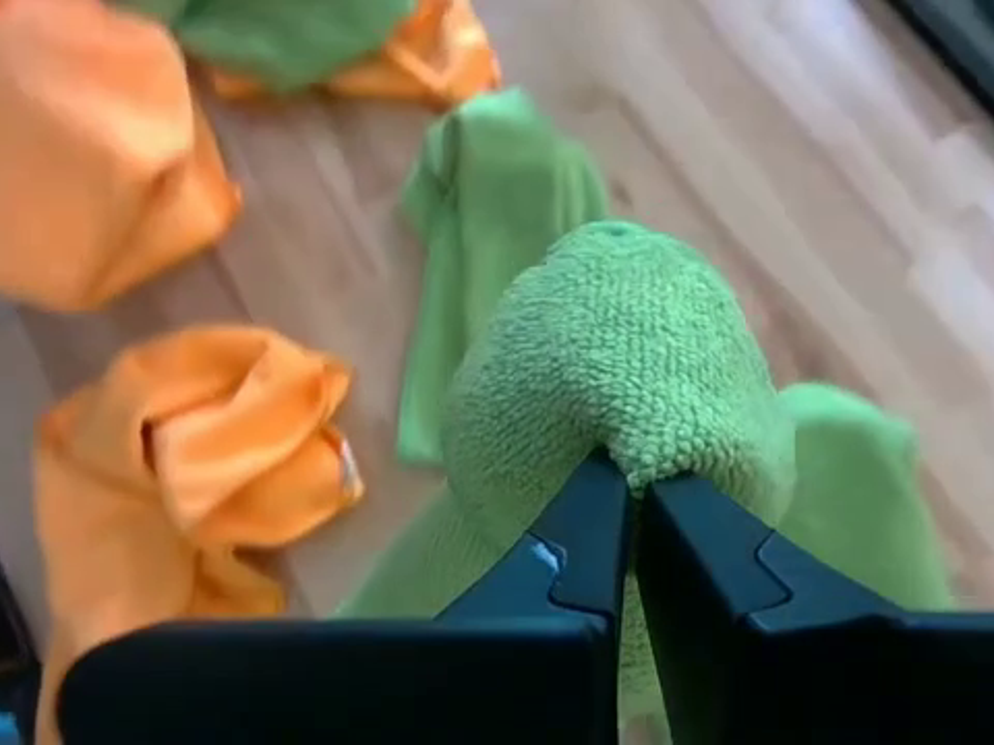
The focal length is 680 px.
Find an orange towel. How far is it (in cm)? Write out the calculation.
Position in the image: (195, 464)
Edge pixels: (40, 535), (305, 533)
Apparent size = sqrt((305 - 40)^2 + (535 - 533)^2) = 265 px
Physical size ≈ 14.8 cm
Distance = focal length * physical size / apparent size = 680 * 14.8 / 265 = 38.0 cm
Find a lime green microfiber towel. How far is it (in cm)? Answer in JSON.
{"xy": [278, 40], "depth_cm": 46.3}
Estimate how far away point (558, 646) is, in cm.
3.4
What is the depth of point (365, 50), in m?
0.476
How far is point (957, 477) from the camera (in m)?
0.431
